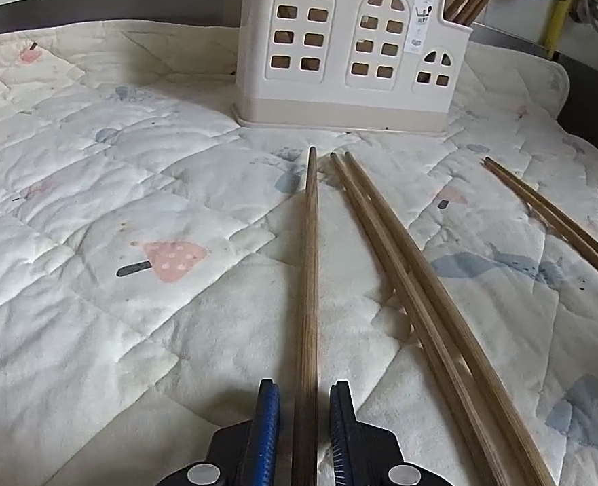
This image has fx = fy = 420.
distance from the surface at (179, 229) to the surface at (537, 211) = 0.237 m
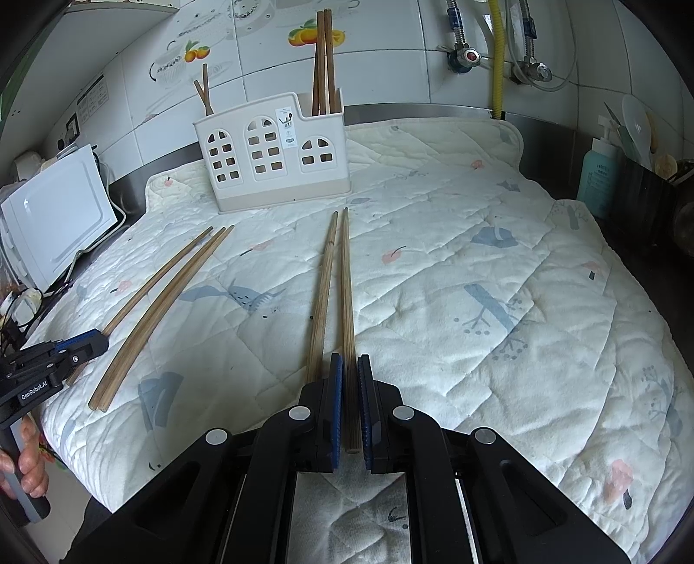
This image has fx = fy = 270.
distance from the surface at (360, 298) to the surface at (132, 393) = 0.170 m
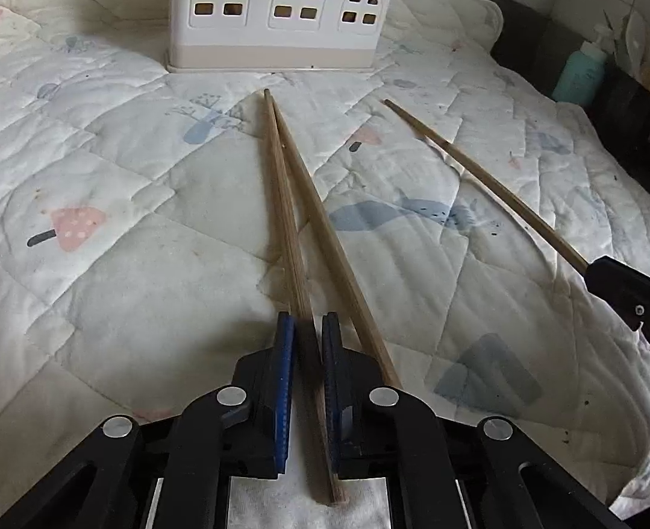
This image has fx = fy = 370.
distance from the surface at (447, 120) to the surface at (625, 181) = 0.259 m
